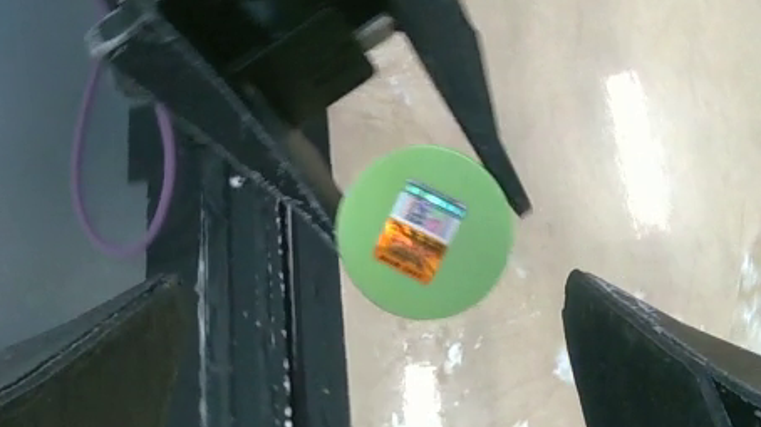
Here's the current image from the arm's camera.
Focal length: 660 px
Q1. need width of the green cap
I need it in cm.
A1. 4.8 centimetres

